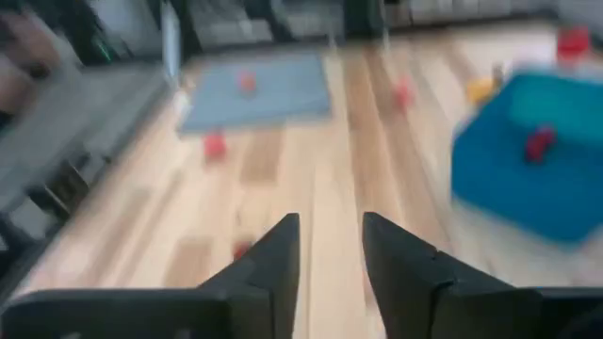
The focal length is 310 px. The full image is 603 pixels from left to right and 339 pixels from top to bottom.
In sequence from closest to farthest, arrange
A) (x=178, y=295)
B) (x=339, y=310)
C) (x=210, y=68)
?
(x=178, y=295)
(x=339, y=310)
(x=210, y=68)

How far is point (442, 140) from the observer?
0.370 metres

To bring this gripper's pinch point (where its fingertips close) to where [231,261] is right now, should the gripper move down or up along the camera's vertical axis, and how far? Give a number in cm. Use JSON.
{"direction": "down", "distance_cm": 6.4}

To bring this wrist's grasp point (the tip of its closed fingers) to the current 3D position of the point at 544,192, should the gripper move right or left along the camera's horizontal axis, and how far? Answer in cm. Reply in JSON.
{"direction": "right", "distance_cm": 17.2}

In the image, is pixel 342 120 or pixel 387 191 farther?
pixel 342 120

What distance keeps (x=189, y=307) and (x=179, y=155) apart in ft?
1.334

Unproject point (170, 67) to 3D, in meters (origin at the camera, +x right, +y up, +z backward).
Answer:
(-0.261, 0.204, -0.597)

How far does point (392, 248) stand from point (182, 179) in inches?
13.46

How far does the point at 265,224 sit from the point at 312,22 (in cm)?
49.9

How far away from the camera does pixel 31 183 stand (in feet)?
1.024

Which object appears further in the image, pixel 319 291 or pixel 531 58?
pixel 531 58

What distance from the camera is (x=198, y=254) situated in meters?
0.288

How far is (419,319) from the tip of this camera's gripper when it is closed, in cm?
4.8

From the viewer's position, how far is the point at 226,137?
0.431m

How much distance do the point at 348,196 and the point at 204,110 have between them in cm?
29.1

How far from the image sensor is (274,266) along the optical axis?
6.7cm

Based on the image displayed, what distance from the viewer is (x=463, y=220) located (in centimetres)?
28.2

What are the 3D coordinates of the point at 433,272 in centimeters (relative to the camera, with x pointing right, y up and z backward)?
(2.7, -2.1, -6.3)

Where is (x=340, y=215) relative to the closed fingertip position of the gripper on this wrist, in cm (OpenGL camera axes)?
(2.7, -2.6, -19.5)

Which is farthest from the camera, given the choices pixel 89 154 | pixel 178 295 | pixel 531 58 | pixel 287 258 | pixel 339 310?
pixel 531 58

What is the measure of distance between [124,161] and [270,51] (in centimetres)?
37.9

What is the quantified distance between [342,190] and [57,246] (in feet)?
1.001

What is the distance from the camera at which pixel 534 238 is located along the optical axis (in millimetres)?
259

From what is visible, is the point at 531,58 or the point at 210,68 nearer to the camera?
the point at 531,58

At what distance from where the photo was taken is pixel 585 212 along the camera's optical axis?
0.218 meters

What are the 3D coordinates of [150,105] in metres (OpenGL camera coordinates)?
(-0.267, 0.114, -0.531)

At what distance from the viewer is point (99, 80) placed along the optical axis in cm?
65.3
